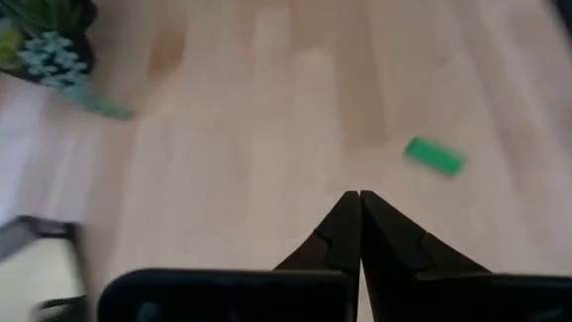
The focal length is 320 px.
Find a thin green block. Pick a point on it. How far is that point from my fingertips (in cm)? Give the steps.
Where the fingertips would meet: pixel (349, 207), depth: about 11.0 cm
Thin green block: pixel (436, 156), depth: about 29.4 cm
Forward = object depth - fingertip depth = 29.4 - 11.0 = 18.4 cm
Right of the fingertips: about 9.7 cm
Down from the fingertips: about -1.5 cm
Distance = sqrt(forward^2 + right^2 + down^2) = sqrt(18.4^2 + 9.7^2 + (-1.5)^2) = 20.9 cm
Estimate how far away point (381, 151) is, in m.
0.309
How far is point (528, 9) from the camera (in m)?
0.346
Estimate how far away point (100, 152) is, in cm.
36.5
